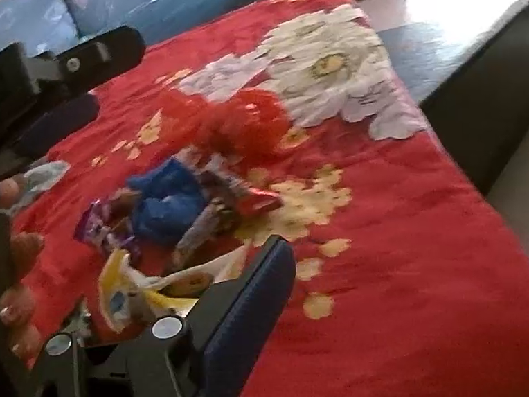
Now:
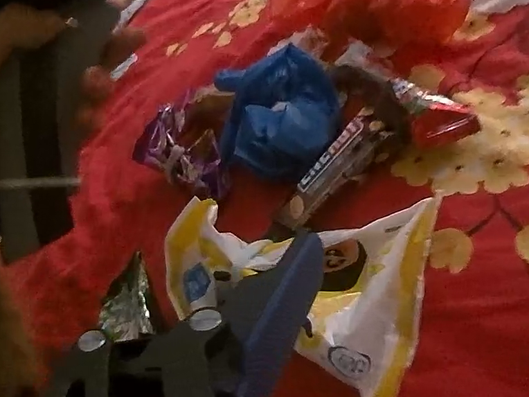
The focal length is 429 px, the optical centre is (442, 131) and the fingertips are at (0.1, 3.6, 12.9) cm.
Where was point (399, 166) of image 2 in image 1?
[238, 231]
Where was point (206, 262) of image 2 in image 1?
[124, 288]
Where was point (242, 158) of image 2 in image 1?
[146, 231]
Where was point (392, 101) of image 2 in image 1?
[229, 191]
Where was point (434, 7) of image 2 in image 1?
[259, 128]
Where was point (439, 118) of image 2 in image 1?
[254, 200]
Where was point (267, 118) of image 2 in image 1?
[159, 206]
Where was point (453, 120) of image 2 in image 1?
[263, 201]
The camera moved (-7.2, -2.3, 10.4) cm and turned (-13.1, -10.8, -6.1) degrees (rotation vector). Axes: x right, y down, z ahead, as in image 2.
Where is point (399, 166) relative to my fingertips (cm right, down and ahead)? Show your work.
In image 1: (238, 231)
Lens distortion: too large to triangulate
Estimated depth ~ 18.5 cm
Right of the camera = (x - centre x) * depth / focal length = (399 - 442) * 18.5 / 429 = -1.9 cm
Down from the camera = (y - centre y) * depth / focal length = (166 - 131) * 18.5 / 429 = 1.5 cm
From the fingertips = (right, down, depth) - fingertips = (-1.9, 1.5, 18.5) - (0.1, 3.6, 12.9) = (-2.0, -2.1, 5.6) cm
Would the fingertips close on that exact spot? no
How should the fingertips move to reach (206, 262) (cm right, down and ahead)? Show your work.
In image 1: (124, 288)
Lens distortion: too large to triangulate
Estimated depth ~ 13.8 cm
Right of the camera ~ -8.9 cm
Down from the camera ~ 4.9 cm
From the fingertips = (right, down, depth) - fingertips = (-8.9, 4.9, 13.8) - (0.1, 3.6, 12.9) = (-9.0, 1.3, 0.9) cm
Would the fingertips close on that exact spot? no
